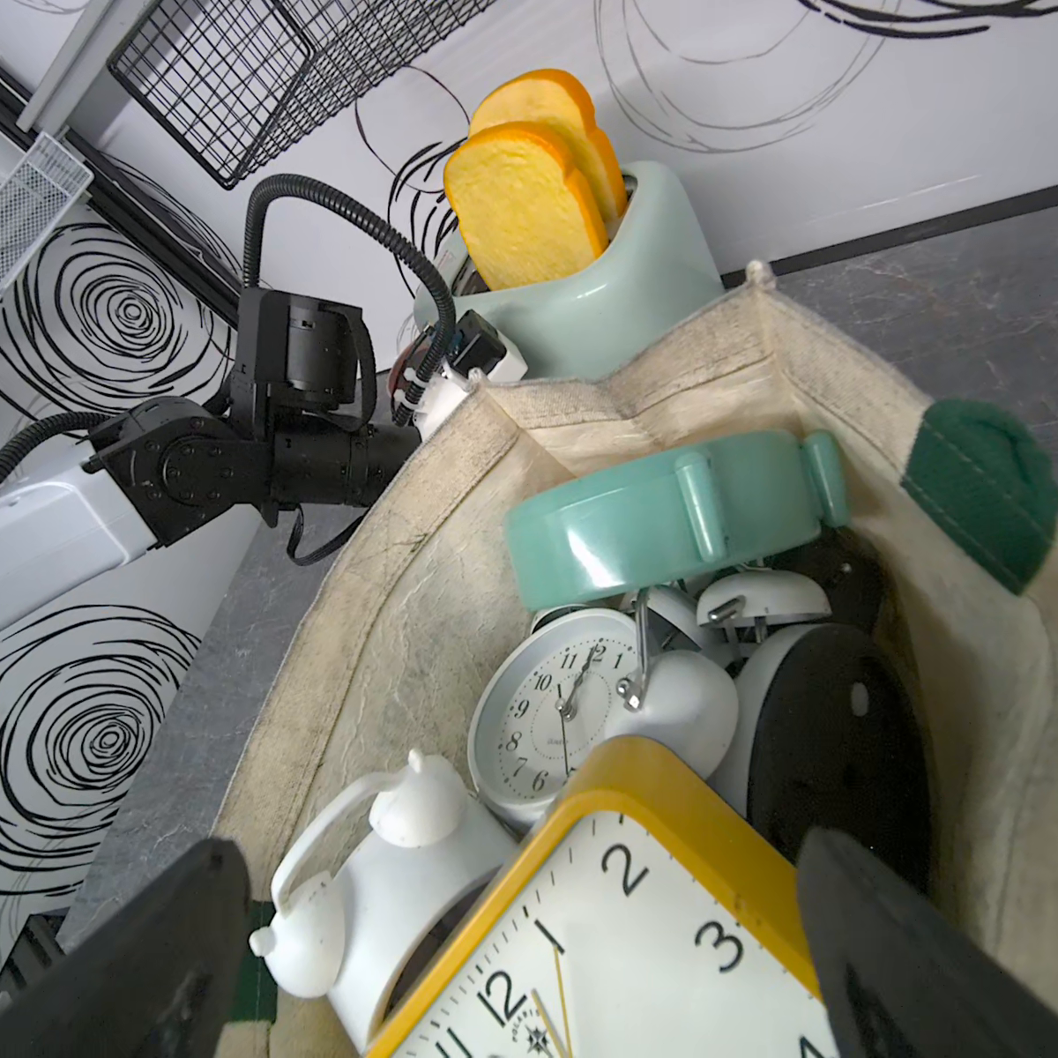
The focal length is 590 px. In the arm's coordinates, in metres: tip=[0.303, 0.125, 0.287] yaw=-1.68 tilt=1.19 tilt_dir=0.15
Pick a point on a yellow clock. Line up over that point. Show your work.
Yellow clock: at (629, 945)
Going straight down, the gripper lands at: (685, 916)
Error right in the image ≈ -0.017 m
Error up in the image ≈ -0.005 m
Image right, in the arm's axes = (cos(yaw), sin(yaw)) = (cos(-1.68), sin(-1.68)) = (-0.109, -0.994)
Image up, in the arm's axes = (-sin(yaw), cos(yaw)) = (0.994, -0.109)
Move = error right × image right + error up × image up = -0.017 × (-0.109, -0.994) + (-0.005) × (0.994, -0.109) = (-0.003, 0.017) m
Goal = tip + move = (0.303, 0.125) + (-0.003, 0.017) = (0.300, 0.142) m
Length of the move = √((-0.003)² + 0.017²) = 0.017 m
Lined up to begin with (within 0.02 m)? 0.017 < 0.02, so yes
